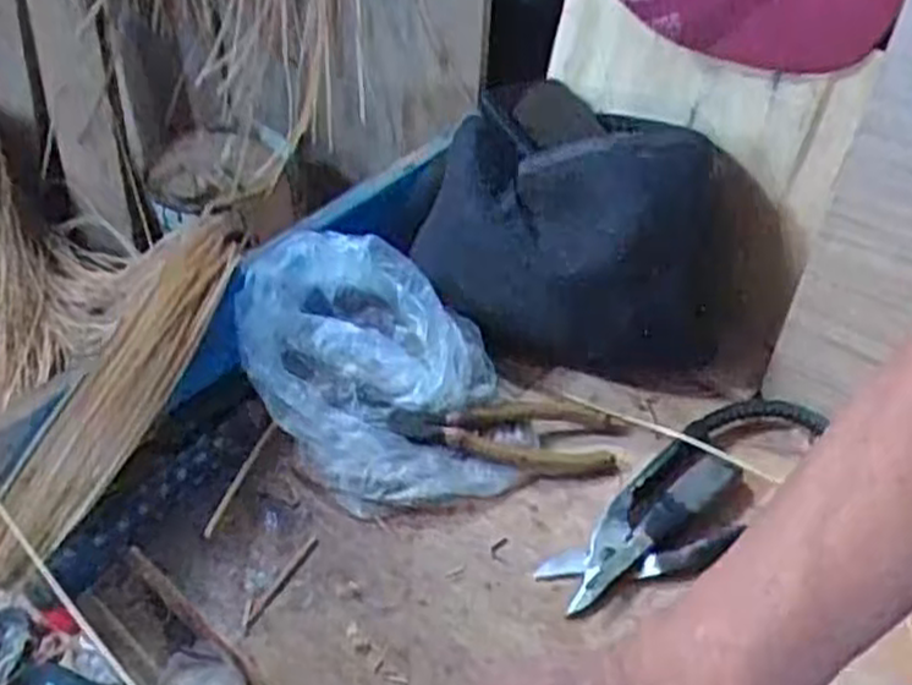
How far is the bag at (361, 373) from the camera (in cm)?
62.2
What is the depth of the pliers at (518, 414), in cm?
61.4
